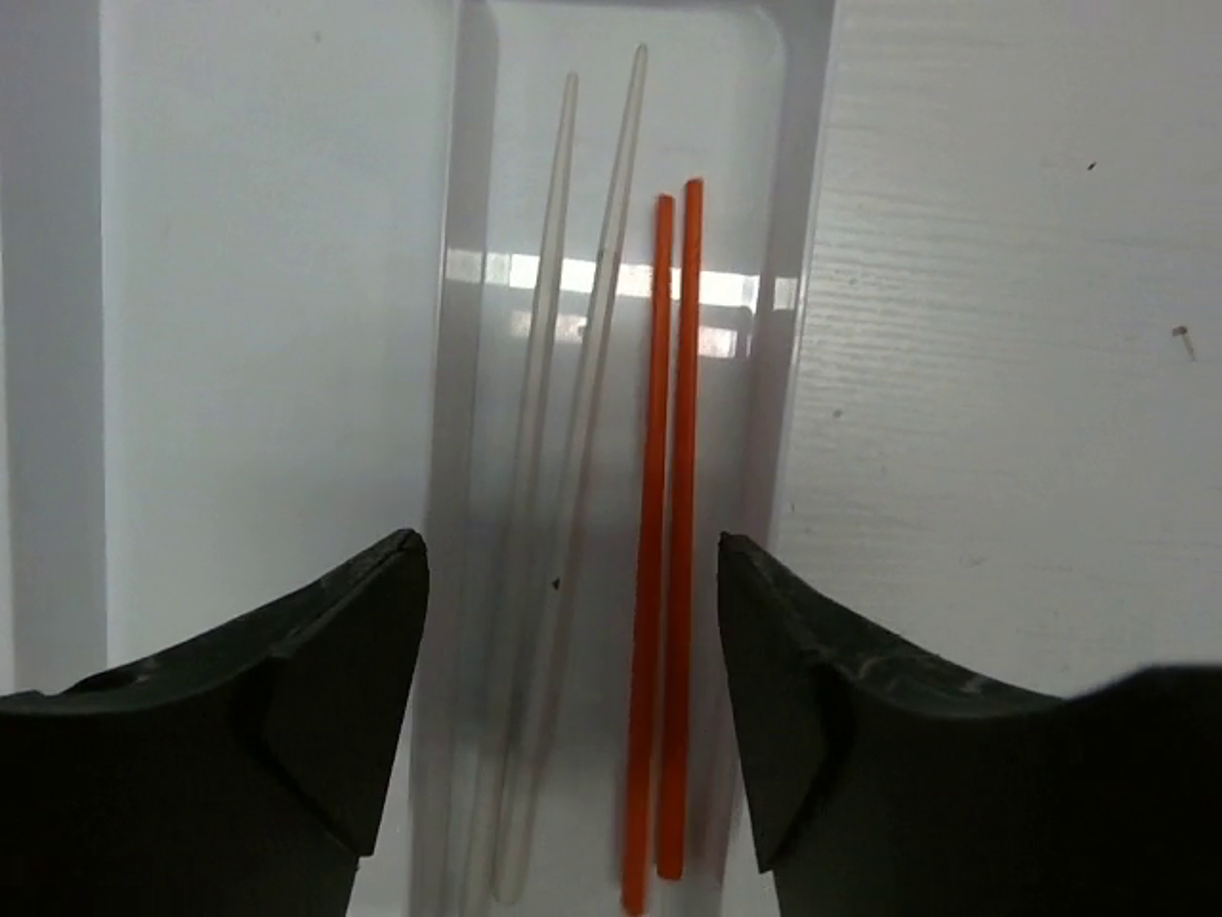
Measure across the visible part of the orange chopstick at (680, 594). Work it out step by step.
Actual size ~ 19.1 cm
Edge pixels: (670, 879), (695, 181)
Apparent size = sqrt((695 - 670)**2 + (879 - 181)**2) = 698 px
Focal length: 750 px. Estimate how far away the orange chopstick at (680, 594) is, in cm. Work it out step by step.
Distance from the camera = focal length * actual size / apparent size = 750 * 19.1 / 698 = 20.5 cm
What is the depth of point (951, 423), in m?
0.194
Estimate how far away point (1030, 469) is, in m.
0.194
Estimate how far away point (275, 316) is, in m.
0.196
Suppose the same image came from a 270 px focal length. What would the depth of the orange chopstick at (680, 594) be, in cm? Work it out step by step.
Distance from the camera = focal length * actual size / apparent size = 270 * 19.1 / 698 = 7.4 cm
